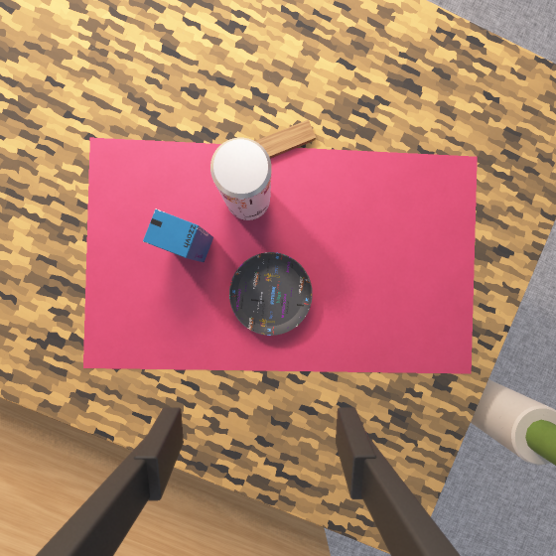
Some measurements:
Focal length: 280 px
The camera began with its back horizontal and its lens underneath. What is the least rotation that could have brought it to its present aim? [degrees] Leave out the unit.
2
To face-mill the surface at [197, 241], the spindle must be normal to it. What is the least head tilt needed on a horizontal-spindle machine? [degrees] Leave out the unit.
1
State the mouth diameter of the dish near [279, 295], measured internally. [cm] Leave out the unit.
11.7
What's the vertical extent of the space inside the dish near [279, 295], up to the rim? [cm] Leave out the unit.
1.8
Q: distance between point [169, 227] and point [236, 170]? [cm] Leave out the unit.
10.2
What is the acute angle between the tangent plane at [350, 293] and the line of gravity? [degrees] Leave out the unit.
90
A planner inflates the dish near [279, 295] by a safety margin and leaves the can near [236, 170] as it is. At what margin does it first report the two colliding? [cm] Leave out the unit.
5.3
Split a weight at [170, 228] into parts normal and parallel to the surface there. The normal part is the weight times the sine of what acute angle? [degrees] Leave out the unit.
90
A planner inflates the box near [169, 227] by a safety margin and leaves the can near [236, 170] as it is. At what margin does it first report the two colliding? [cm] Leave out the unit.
4.4
